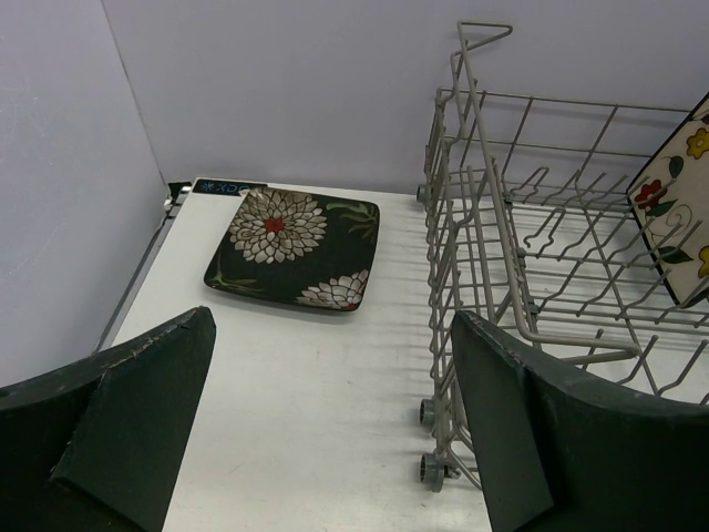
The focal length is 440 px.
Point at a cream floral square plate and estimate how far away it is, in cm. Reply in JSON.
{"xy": [668, 194], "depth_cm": 53.7}
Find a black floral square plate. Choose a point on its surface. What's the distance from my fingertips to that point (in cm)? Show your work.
Where the fingertips would meet: pixel (330, 319), depth ≈ 14.9 cm
Black floral square plate: pixel (294, 248), depth ≈ 57.0 cm
Ahead = object depth − fingertip depth = 57.0 − 14.9 = 42.1 cm
Right of the fingertips ≈ -6.2 cm
Down from the fingertips ≈ -4.5 cm
Straight-line distance = √(ahead² + right² + down²) = √(42.1² + (-6.2)² + (-4.5)²) = 42.8 cm
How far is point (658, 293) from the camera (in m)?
0.543
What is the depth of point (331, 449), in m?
0.413
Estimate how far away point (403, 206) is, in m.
0.646
